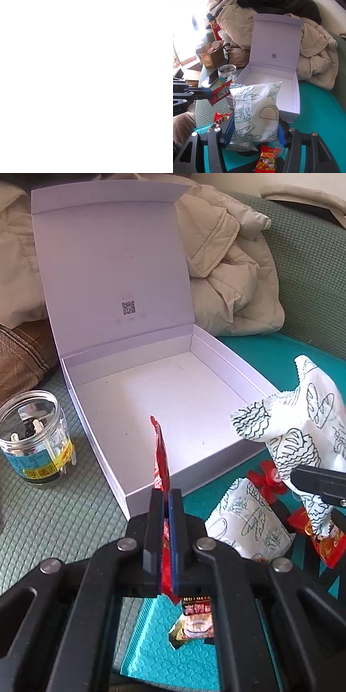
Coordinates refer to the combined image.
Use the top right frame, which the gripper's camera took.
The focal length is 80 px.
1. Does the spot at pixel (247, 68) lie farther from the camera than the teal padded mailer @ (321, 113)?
yes
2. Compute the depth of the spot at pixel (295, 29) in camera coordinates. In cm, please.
28.1 centimetres
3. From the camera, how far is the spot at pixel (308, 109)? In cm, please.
26.6 centimetres
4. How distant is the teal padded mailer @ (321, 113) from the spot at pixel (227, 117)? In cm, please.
35.4 centimetres
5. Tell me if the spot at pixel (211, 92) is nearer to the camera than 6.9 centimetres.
no
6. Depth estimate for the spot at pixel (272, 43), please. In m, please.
0.327 metres
